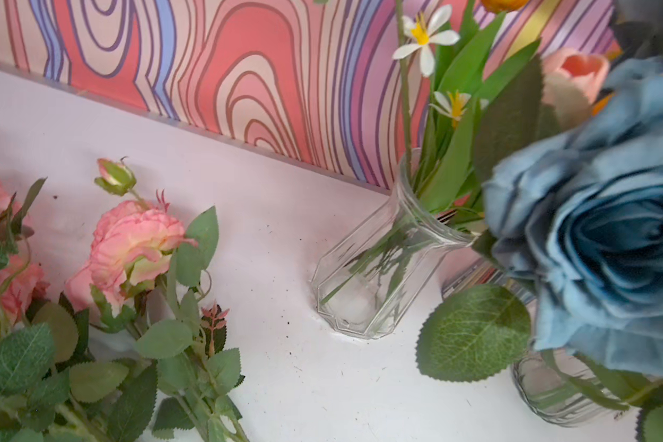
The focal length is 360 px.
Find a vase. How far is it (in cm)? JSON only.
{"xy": [374, 271], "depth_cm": 33.5}
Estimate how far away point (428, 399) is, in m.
0.398
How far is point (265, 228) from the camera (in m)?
0.439
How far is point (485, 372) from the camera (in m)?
0.153
